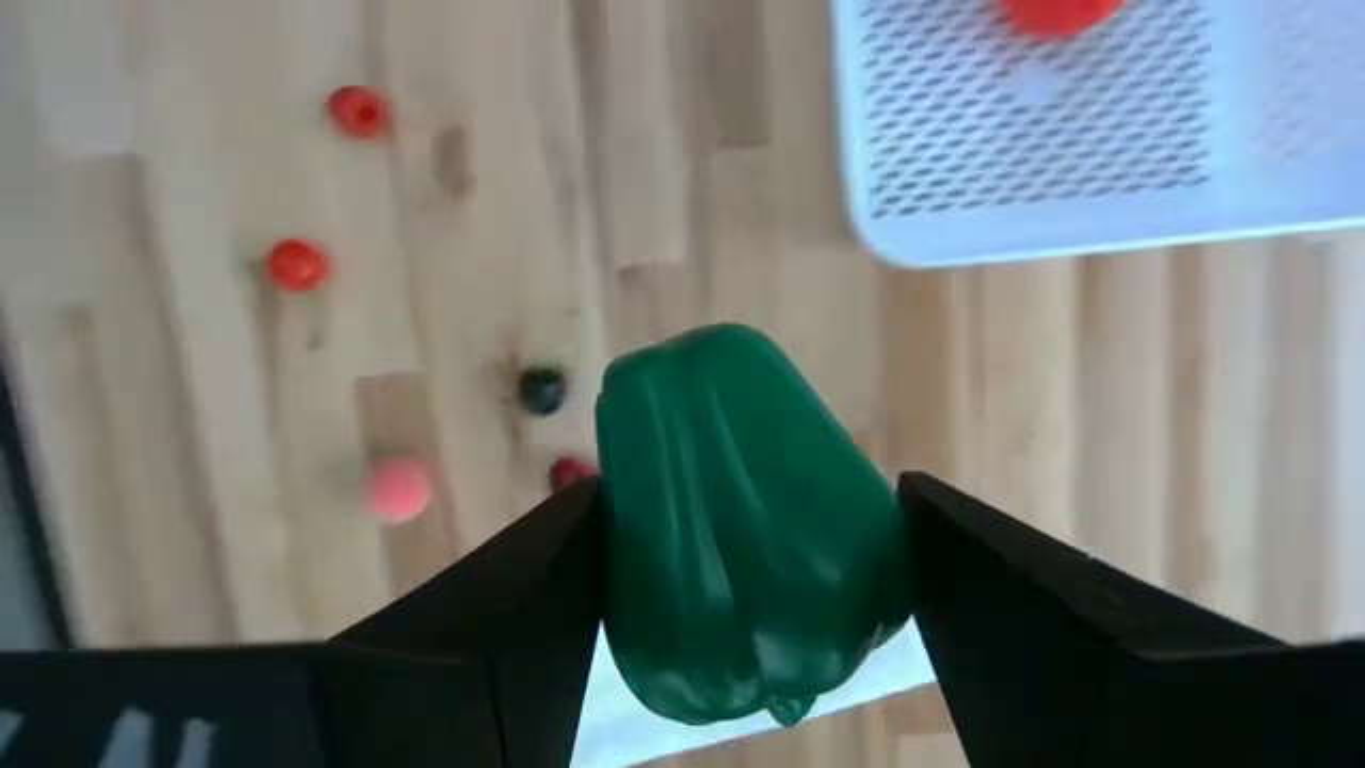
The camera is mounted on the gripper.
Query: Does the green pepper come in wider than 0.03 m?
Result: yes
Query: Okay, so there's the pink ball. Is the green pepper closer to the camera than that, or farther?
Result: closer
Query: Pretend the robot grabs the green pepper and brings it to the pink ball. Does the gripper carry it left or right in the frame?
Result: left
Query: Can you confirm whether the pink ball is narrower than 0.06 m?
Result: yes
